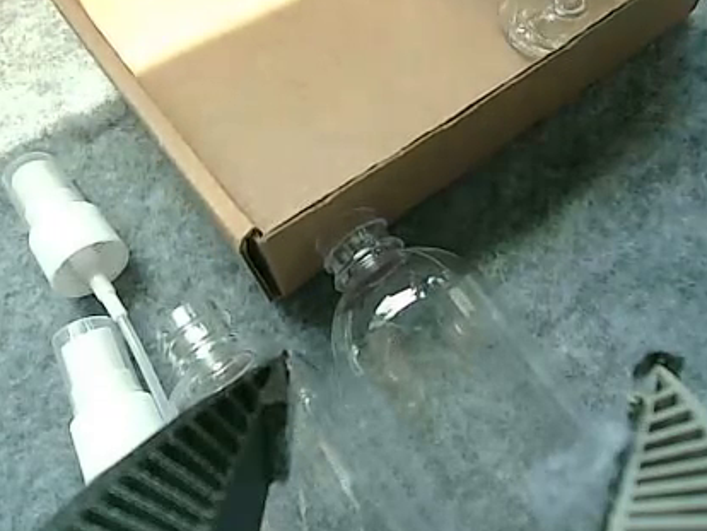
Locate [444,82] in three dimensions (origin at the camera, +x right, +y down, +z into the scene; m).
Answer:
(0.027, -0.054, 0.231)

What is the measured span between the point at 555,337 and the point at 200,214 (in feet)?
0.342

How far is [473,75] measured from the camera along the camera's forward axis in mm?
231

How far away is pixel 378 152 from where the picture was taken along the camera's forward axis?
224 millimetres

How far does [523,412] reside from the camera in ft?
0.640

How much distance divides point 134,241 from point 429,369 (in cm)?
9.3

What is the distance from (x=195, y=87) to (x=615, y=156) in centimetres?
12.6

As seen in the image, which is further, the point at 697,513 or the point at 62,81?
the point at 62,81

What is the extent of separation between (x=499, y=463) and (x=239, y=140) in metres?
0.117

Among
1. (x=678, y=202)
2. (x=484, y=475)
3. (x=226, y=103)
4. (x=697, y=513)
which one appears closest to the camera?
(x=697, y=513)

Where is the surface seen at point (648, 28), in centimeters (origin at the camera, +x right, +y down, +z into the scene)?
(8.0, -6.5, 21.6)

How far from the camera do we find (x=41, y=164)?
0.719ft

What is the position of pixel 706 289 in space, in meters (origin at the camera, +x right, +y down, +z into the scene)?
(0.089, 0.006, 0.202)

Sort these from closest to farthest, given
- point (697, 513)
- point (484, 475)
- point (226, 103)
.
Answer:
point (697, 513) < point (484, 475) < point (226, 103)

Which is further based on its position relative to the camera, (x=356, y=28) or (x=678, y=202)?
(x=356, y=28)

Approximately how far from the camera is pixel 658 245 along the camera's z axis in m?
0.207

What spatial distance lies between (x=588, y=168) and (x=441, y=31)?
62mm

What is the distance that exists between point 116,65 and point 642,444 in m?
0.152

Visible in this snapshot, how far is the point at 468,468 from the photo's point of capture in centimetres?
19.1

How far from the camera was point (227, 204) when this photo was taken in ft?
0.583

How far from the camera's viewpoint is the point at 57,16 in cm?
25.6

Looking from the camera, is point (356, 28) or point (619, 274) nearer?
point (619, 274)

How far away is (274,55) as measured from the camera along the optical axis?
0.240 metres
